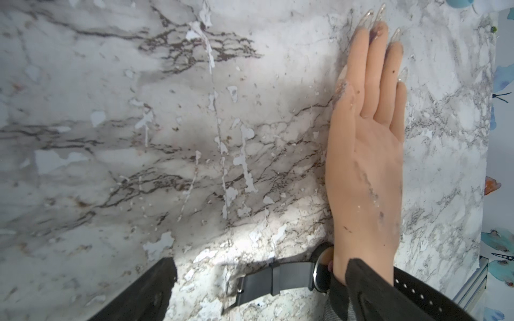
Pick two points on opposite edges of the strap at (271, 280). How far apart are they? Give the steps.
Actual span ≈ 2.3 cm
Endpoints: (268, 266), (275, 295)
Span in pixels = √((275 − 268)² + (295 − 266)²) = 30 px
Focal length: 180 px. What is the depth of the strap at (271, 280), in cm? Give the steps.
Depth = focal length × actual span ÷ span in pixels = 180 × 2.3 ÷ 30 = 13.8 cm
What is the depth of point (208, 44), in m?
0.107
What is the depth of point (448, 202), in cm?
31.3
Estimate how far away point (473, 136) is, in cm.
34.8
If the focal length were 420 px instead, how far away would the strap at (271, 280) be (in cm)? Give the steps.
Depth = focal length × actual span ÷ span in pixels = 420 × 2.3 ÷ 30 = 32.2 cm
